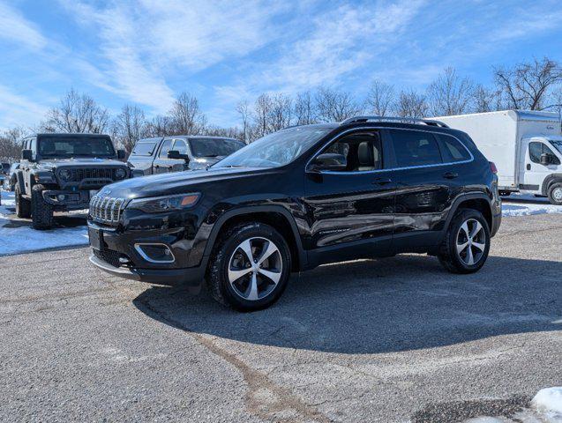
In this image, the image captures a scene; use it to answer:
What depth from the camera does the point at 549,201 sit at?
17.5m

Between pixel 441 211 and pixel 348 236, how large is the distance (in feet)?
4.69

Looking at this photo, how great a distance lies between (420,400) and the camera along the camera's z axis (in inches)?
113

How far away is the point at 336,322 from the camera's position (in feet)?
13.9

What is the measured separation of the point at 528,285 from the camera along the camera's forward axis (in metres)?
5.55

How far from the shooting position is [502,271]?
20.5ft

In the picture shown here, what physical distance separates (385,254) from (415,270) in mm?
1193

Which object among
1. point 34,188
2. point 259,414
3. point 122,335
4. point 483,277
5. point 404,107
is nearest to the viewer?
point 259,414

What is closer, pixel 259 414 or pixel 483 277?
pixel 259 414

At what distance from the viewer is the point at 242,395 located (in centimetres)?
294

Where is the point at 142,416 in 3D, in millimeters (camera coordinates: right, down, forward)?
(-751, 1112, 2695)

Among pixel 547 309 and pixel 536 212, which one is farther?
pixel 536 212

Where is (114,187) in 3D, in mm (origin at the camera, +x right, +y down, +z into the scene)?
(-1566, -228, 4668)

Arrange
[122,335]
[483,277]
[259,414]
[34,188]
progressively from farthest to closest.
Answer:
[34,188] > [483,277] > [122,335] > [259,414]

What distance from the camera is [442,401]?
2844 mm

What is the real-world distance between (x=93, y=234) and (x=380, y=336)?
279cm

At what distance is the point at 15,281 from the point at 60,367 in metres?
3.00

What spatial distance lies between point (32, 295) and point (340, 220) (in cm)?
330

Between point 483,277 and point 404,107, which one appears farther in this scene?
point 404,107

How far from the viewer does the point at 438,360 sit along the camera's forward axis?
3414mm

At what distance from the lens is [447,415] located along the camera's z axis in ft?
8.79

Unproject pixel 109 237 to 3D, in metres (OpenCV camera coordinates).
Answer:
(-1.50, 0.23, 4.37)

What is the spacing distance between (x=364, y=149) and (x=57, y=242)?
589 centimetres
